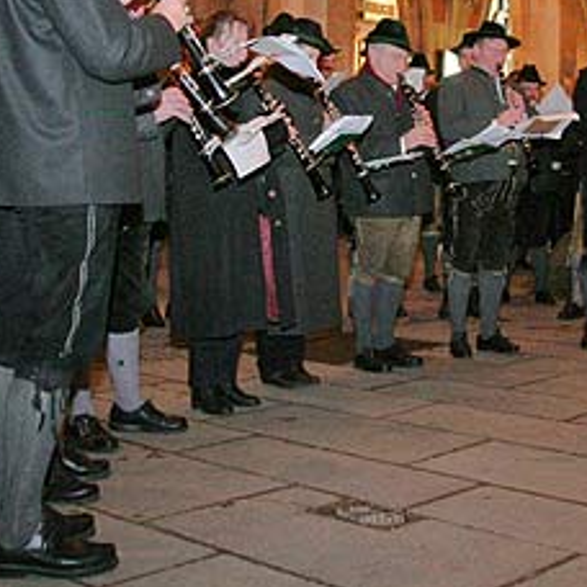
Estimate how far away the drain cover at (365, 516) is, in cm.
414.8
